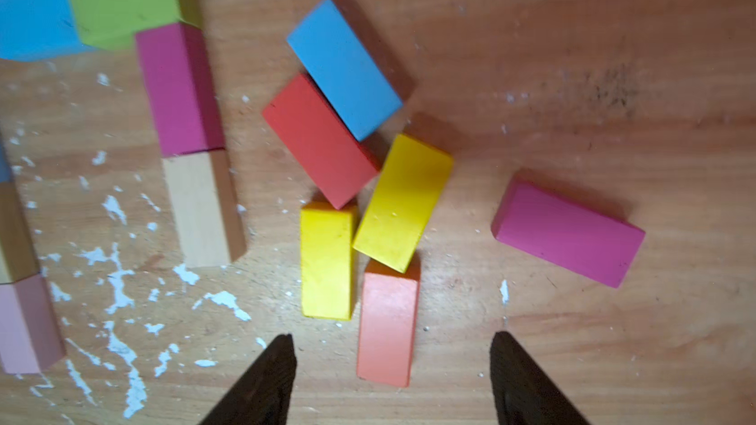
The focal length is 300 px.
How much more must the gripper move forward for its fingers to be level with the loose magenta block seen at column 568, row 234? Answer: 5.5 cm
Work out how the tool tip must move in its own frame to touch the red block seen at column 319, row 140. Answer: left: 3.9 cm; up: 3.5 cm; forward: 8.2 cm
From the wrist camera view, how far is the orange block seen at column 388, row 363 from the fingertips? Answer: 8.6 cm
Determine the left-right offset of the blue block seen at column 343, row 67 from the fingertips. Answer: left: 2.6 cm
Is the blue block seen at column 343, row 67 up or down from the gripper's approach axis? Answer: up
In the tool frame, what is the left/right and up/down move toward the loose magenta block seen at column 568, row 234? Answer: right: 8.1 cm; up: 0.2 cm
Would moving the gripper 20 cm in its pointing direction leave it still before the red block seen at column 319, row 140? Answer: no
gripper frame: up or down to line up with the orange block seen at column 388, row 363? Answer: down
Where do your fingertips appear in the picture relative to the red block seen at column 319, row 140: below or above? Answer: below
